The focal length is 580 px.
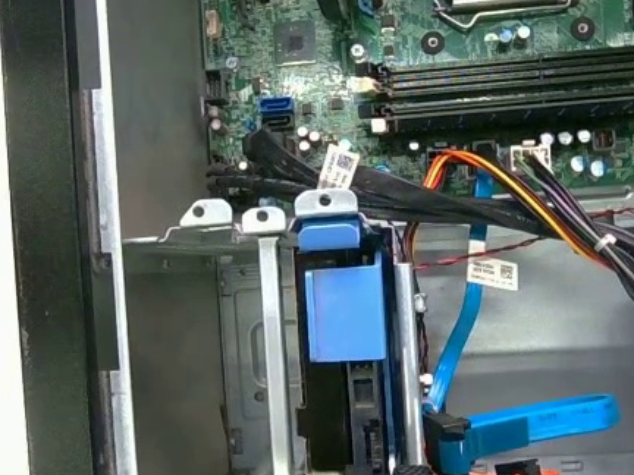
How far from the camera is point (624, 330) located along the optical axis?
29.7cm

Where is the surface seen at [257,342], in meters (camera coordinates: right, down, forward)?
(-0.033, 0.058, 0.322)

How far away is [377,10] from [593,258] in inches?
6.60

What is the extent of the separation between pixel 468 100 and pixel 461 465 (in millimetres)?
185

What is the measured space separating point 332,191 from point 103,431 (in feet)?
0.29

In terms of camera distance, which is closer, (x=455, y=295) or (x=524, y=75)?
(x=524, y=75)

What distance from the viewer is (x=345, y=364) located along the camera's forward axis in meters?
0.17

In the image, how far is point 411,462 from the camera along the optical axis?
6.51 inches

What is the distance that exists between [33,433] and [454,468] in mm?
121

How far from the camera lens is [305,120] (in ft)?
1.01

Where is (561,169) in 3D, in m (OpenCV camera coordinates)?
(0.122, -0.034, 0.287)

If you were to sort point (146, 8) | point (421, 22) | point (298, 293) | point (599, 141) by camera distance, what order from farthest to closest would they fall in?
1. point (421, 22)
2. point (599, 141)
3. point (146, 8)
4. point (298, 293)

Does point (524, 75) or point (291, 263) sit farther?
point (524, 75)

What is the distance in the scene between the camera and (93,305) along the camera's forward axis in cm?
15.9

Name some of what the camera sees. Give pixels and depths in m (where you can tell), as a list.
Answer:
- blue data cable (527,422)
- disk (329,320): 0.161 m
- silver drive cage (276,378): 0.166 m

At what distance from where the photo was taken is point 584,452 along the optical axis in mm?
297

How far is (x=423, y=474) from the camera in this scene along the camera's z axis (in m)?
0.15

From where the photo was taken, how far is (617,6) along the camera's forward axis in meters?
0.29
